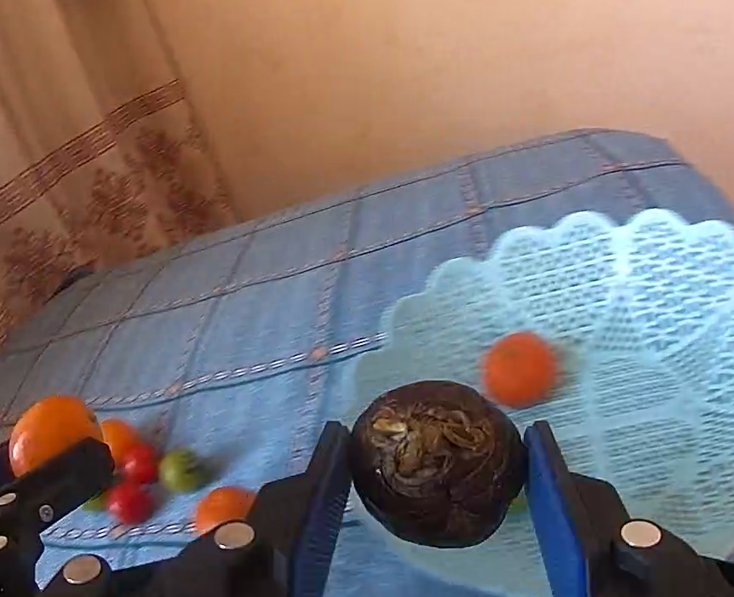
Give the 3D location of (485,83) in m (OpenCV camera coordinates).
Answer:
(0.244, -0.461, 1.035)

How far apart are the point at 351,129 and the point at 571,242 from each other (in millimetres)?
939

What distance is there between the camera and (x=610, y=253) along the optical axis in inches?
10.59

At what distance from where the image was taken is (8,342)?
1.943ft

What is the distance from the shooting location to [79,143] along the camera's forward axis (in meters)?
0.778

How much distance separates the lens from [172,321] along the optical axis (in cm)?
47.6

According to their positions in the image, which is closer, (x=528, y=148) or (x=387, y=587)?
(x=387, y=587)

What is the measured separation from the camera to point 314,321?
39.7cm

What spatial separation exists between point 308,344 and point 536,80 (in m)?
0.902

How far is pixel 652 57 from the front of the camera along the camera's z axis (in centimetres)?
93.0

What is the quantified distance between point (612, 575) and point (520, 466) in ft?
0.140

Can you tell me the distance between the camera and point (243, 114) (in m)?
1.145

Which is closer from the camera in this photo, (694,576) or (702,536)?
(694,576)

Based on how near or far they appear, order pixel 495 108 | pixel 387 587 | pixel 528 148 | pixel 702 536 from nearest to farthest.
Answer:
pixel 702 536 < pixel 387 587 < pixel 528 148 < pixel 495 108

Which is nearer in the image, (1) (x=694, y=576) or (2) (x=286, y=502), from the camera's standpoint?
(1) (x=694, y=576)

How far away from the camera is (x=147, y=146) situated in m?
1.102

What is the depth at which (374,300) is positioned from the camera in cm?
39.0

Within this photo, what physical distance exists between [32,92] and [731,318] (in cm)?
95.6

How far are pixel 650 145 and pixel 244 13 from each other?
92.2 cm

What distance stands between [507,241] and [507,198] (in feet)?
0.529

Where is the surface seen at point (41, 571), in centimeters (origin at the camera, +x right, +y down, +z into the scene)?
(-23.2, 18.2, 27.4)

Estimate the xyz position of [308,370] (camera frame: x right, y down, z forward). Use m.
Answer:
(-0.040, 0.049, 0.355)

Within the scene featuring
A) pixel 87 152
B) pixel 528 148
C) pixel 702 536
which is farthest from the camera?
pixel 87 152
